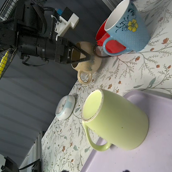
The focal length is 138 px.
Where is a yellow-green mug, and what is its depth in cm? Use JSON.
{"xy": [115, 120], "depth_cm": 21.4}
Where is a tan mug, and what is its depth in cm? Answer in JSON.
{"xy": [88, 65], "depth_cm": 46.1}
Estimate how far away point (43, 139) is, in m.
0.662
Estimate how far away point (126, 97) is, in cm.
32.0
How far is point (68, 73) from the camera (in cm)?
71.8
